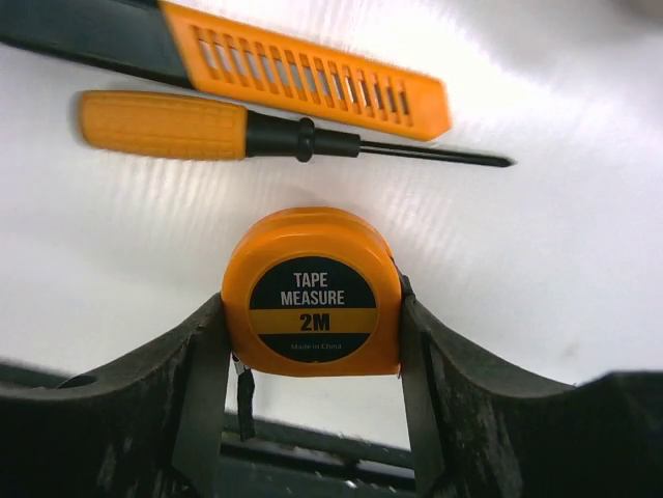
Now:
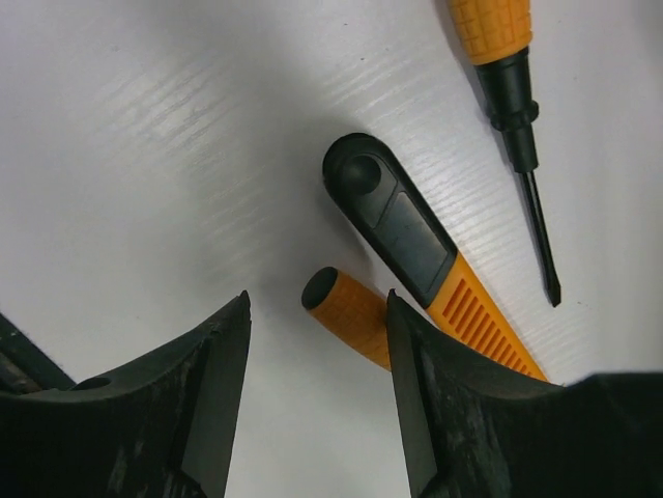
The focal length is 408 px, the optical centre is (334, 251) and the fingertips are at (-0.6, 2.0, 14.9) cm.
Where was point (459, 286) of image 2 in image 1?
[197, 36]
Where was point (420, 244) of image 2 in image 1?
[117, 26]
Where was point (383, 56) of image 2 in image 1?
out of view
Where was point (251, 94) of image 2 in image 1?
out of view
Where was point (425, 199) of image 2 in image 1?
out of view
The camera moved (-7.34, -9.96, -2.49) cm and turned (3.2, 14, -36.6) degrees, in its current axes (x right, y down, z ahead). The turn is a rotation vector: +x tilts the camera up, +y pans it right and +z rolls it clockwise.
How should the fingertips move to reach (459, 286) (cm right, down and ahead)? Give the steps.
In image 1: (197, 36)
Lens distortion: small
Without the rotation = (197, 36) rotated by (-3.2, -14, 36.6) degrees = (251, -22)
Disparity in y = -22 − 286 = -308 px
Pixels from centre = -22 − 251 = -273 px
Depth = (focal length × move down − pixels from centre × move ahead) / disparity = (408 × (-9.96) − (-273) × (-2.49)) / (-308) = (-4063.68 − 679.77) / (-308) = -4743.45 / (-308) = 15.4 cm
Right of the camera = (x − centre x) × depth / focal length = (459 − 334) × 15.4 / 408 = 4.7 cm
Down from the camera = (y − centre y) × depth / focal length = (286 − 251) × 15.4 / 408 = 1.3 cm
Offset = (right, down, depth) − fingertips = (4.7, 1.3, 15.4) − (-0.6, 2.0, 14.9) = (5.3, -0.7, 0.5) cm
Would the fingertips close on that exact spot? no
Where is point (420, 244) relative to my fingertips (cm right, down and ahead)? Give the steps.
In image 1: (117, 26)
Lens distortion: small
Without the rotation = (117, 26) rotated by (-3.2, -14, 36.6) degrees = (188, -93)
Disparity in y = -93 − 244 = -337 px
Pixels from centre = -93 − 251 = -344 px
Depth = (focal length × move down − pixels from centre × move ahead) / disparity = (408 × (-9.96) − (-344) × (-2.49)) / (-337) = (-4063.68 − 856.56) / (-337) = -4920.24 / (-337) = 14.6 cm
Right of the camera = (x − centre x) × depth / focal length = (420 − 334) × 14.6 / 408 = 3.1 cm
Down from the camera = (y − centre y) × depth / focal length = (244 − 251) × 14.6 / 408 = -0.3 cm
Offset = (right, down, depth) − fingertips = (3.1, -0.3, 14.6) − (-0.6, 2.0, 14.9) = (3.7, -2.3, -0.3) cm
Would the fingertips close on that exact spot? maybe
